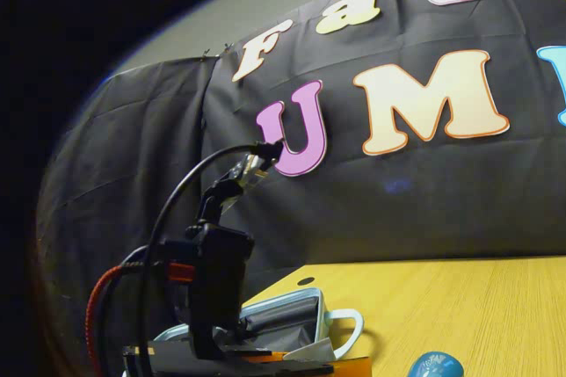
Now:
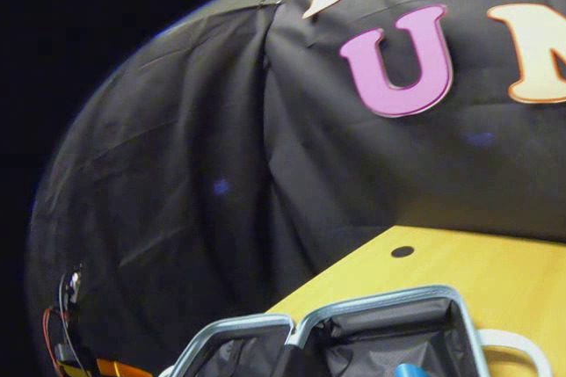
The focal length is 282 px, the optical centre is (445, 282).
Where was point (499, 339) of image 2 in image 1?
[340, 314]
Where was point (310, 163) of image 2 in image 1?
[238, 216]
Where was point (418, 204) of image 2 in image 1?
[321, 245]
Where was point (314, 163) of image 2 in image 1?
[241, 216]
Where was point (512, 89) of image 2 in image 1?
[365, 146]
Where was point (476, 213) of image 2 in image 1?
[355, 244]
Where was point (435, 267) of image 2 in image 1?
[324, 287]
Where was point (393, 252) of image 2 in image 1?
[298, 282]
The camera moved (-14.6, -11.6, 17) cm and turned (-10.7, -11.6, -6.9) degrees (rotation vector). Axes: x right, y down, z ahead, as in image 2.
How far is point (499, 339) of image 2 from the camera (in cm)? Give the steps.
In image 1: (340, 314)
Lens distortion: too large to triangulate
Depth by eye ≈ 31.3 cm
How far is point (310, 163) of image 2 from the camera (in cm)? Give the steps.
In image 1: (238, 216)
Lens distortion: too large to triangulate
Depth by eye ≈ 71.7 cm
